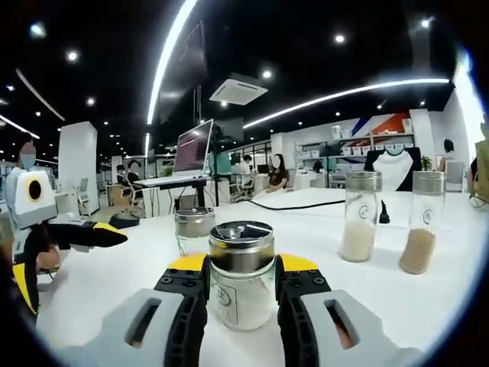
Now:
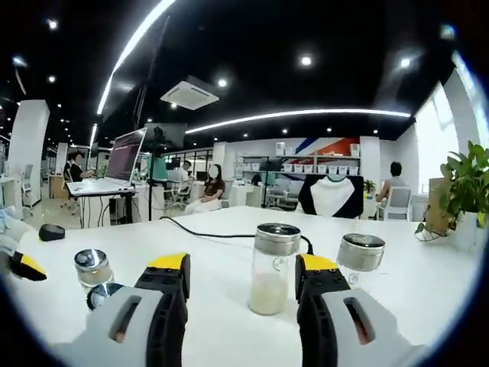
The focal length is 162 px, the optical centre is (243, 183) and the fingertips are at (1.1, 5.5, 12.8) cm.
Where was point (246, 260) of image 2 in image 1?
[327, 223]
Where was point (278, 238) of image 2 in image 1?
[363, 175]
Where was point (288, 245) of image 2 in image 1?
[372, 180]
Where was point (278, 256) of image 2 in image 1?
[365, 196]
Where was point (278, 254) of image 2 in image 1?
[366, 191]
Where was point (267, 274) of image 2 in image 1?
[356, 223]
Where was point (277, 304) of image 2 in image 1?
[368, 249]
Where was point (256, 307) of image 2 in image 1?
[348, 255]
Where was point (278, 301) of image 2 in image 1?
[368, 245]
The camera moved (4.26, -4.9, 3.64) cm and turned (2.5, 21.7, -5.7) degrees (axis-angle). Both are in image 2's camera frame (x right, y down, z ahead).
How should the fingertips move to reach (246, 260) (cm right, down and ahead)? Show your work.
Match in image 1: (327, 223)
Lens distortion: large, but it has little effect on this depth
Corrected for the turn = (327, 223) rotated by (-2.5, -21.7, 5.7) degrees = (256, 231)
Disparity in y = 231 − 260 = -29 px
Pixels from centre = 231 − 183 = 48 px
Depth = (focal length × move down − pixels from centre × move ahead) / disparity = (162 × (-4.9) − 48 × 3.64) / (-29) = (-793.8 − 174.72) / (-29) = -968.52 / (-29) = 33.4 cm
Right of the camera ≈ 0.7 cm
Down from the camera ≈ 17.3 cm
Offset = (right, down, depth) − fingertips = (0.7, 17.3, 33.4) − (1.1, 5.5, 12.8) = (-0.4, 11.8, 20.6) cm
Would closing now pinch that exact spot? no
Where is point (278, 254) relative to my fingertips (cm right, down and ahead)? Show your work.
Match in image 1: (366, 191)
Lens distortion: too large to triangulate
Depth by eye ≈ 15.6 cm
Right of the camera ≈ 3.7 cm
Down from the camera ≈ 7.6 cm
Offset = (right, down, depth) − fingertips = (3.7, 7.6, 15.6) − (1.1, 5.5, 12.8) = (2.6, 2.1, 2.8) cm
Would closing now pinch that exact spot? no
